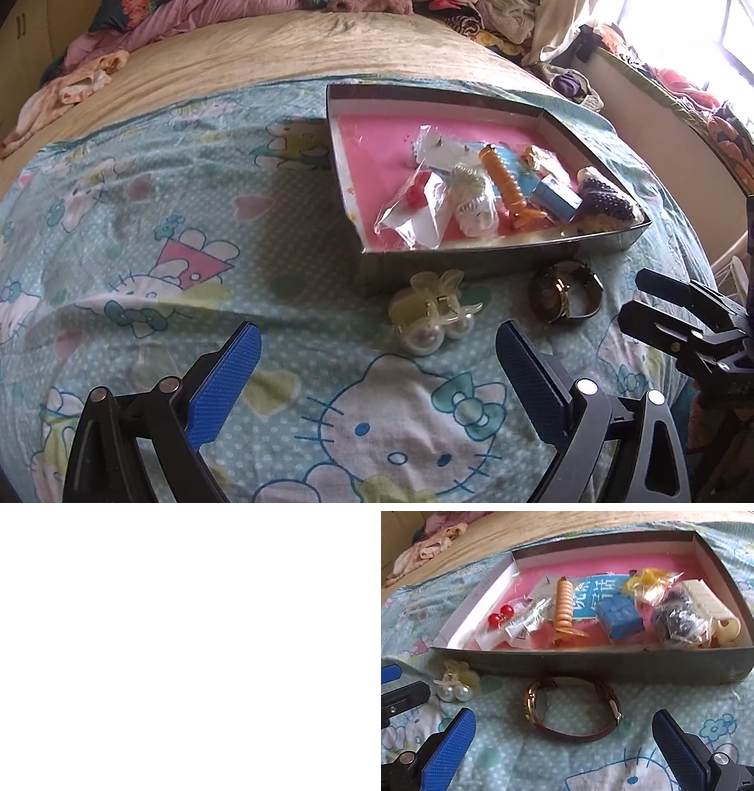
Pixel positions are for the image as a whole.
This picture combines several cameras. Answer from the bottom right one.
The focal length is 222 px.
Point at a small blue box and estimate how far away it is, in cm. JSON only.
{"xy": [620, 621], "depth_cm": 17.2}
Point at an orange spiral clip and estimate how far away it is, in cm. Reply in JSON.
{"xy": [564, 609], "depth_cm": 20.9}
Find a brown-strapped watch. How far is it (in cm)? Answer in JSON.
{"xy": [573, 713], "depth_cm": 16.9}
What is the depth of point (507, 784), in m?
0.14
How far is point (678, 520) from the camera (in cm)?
38.5
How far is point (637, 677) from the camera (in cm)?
15.7
